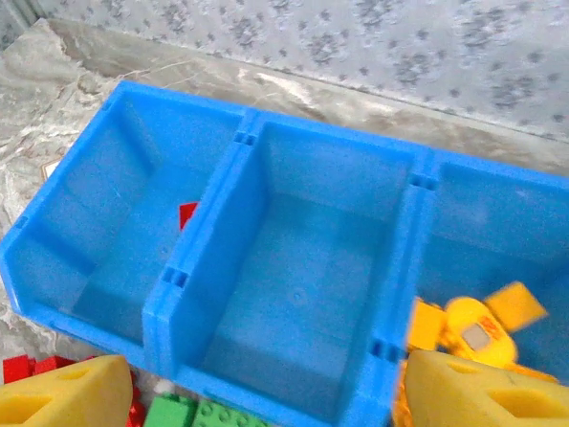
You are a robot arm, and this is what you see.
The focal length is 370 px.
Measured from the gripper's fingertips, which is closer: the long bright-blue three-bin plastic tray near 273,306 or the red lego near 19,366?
The long bright-blue three-bin plastic tray

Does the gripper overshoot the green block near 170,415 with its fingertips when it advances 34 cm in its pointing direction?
Yes

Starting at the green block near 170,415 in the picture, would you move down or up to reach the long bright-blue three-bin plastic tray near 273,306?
Up

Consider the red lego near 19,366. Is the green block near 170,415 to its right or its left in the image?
Right

